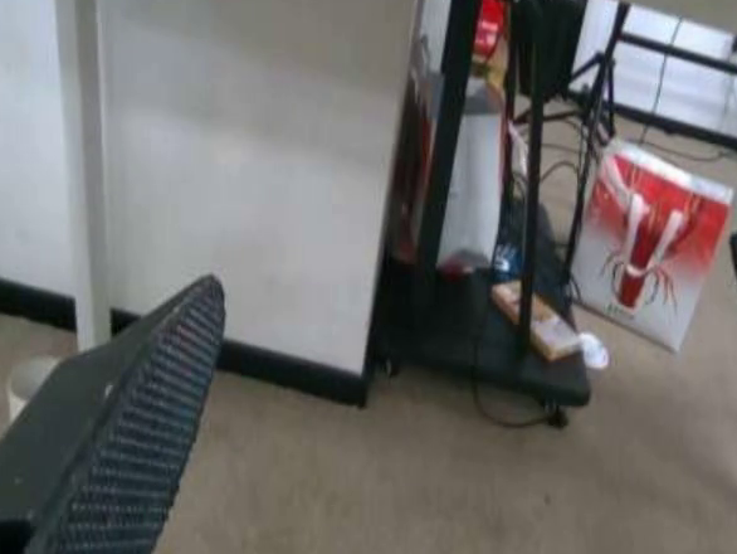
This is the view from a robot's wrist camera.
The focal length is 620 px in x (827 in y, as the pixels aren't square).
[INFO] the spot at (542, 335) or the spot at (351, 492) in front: the spot at (351, 492)
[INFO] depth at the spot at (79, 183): 896mm
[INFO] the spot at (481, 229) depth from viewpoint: 1192mm
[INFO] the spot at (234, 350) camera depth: 1076mm
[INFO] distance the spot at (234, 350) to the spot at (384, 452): 286mm
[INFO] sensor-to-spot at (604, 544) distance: 955mm
